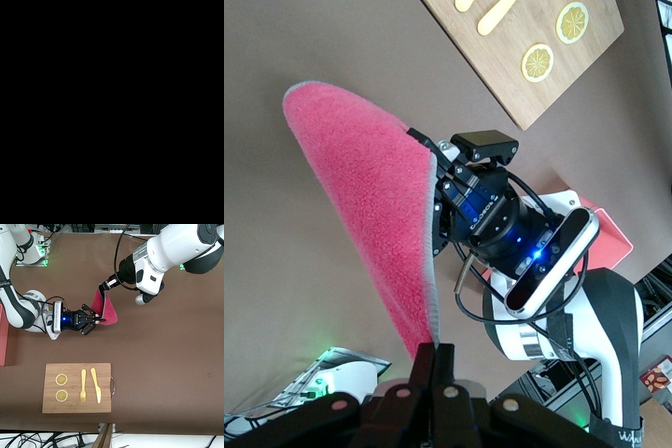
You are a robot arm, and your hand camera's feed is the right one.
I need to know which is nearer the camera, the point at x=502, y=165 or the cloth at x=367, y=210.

cloth at x=367, y=210

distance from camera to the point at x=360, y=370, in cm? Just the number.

90.3

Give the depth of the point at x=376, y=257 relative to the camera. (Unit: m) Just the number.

0.188

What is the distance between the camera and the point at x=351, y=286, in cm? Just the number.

74.8

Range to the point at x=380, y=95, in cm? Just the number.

53.9

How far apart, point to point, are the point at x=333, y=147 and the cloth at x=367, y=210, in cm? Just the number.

6.8

